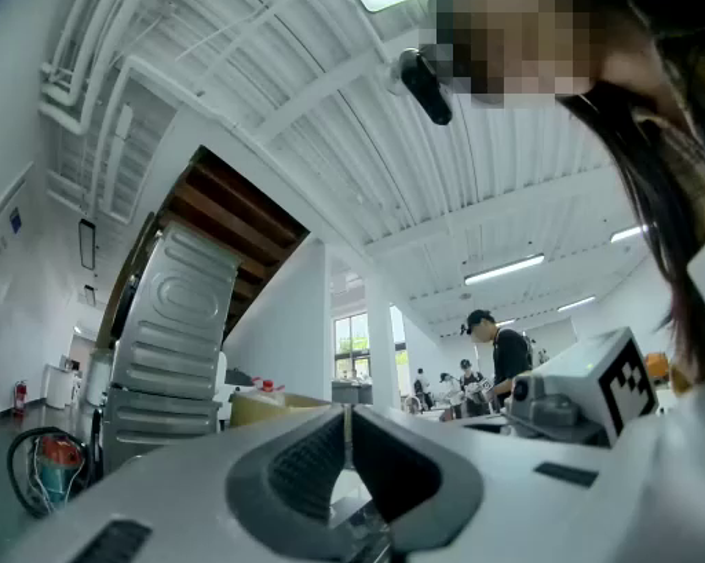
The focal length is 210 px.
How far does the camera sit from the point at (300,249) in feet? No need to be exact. 7 ft.
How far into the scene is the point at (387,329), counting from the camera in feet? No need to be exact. 8 ft.
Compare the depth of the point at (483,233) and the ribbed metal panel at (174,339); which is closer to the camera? The ribbed metal panel at (174,339).
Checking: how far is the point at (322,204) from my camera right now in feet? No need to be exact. 6 ft.
